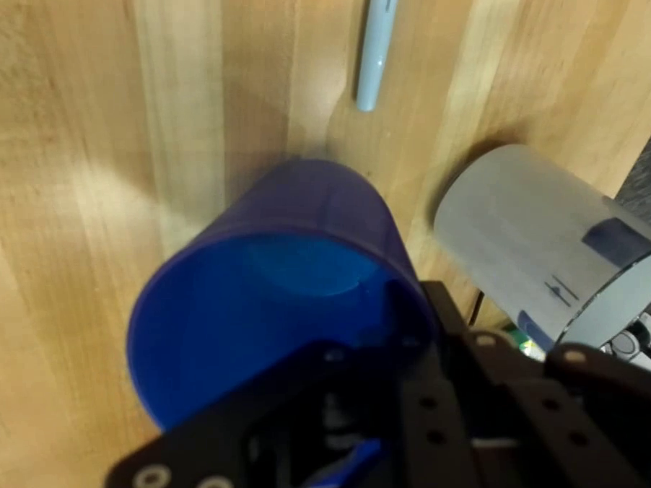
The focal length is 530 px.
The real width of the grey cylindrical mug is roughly 7 centimeters.
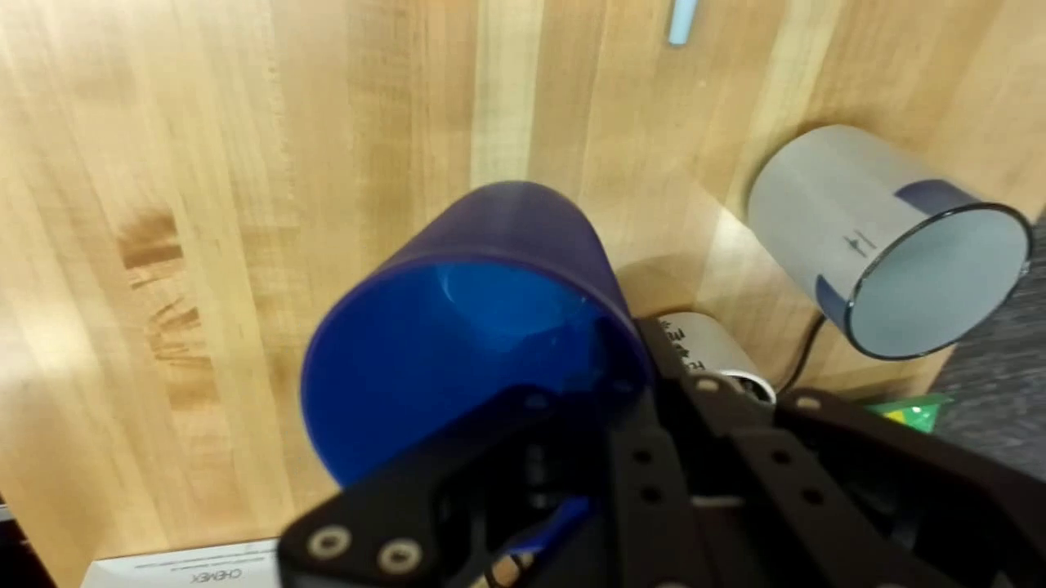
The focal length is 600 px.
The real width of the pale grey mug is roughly 7 centimeters.
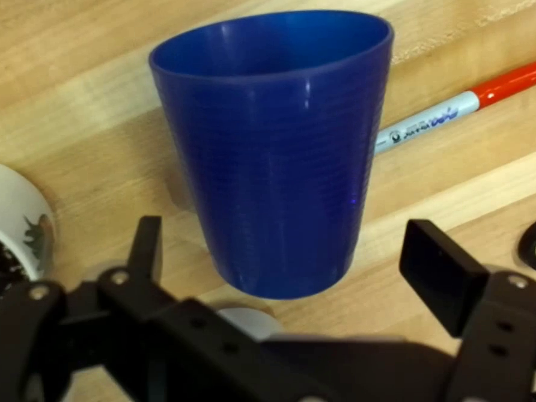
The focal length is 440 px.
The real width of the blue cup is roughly 7 centimeters.
